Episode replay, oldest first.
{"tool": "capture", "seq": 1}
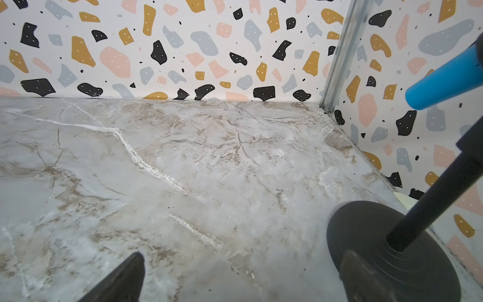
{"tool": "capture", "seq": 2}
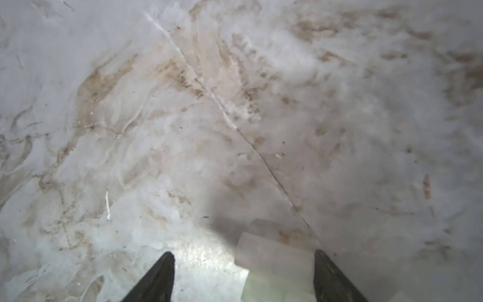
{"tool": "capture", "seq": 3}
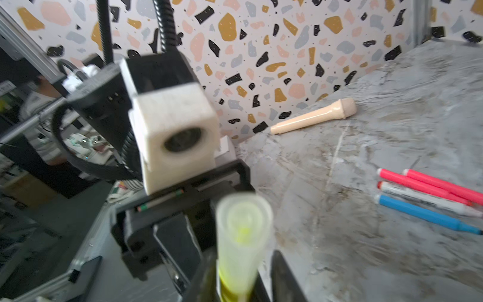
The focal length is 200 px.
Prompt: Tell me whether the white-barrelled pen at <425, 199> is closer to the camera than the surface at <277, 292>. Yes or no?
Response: no

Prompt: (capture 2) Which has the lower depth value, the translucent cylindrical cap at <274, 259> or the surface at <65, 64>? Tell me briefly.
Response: The translucent cylindrical cap at <274, 259>, I think.

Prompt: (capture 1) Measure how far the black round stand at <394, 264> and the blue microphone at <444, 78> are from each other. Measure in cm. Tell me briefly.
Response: Approximately 15.2 cm.

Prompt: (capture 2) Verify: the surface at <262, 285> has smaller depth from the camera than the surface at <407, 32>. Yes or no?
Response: no

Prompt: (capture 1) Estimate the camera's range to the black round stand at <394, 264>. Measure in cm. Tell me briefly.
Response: Roughly 18.4 cm.

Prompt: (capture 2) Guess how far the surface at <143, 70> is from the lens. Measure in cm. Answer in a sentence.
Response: The surface at <143, 70> sits about 12.3 cm away.

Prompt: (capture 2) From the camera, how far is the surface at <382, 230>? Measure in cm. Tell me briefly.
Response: About 8.8 cm from the camera.

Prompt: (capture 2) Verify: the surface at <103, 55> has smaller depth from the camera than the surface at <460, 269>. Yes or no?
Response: no

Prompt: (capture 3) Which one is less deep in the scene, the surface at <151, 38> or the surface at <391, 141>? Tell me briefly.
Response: The surface at <391, 141>, by the look of it.

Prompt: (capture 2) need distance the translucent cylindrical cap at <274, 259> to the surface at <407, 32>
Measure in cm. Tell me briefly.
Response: About 11.3 cm, straight-line.

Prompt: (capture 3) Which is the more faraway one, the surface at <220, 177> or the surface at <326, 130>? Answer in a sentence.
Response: The more distant is the surface at <326, 130>.

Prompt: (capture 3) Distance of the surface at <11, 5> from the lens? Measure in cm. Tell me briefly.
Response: 49.1 cm, roughly.

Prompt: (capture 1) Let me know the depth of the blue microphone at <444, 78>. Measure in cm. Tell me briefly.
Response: About 14.3 cm.

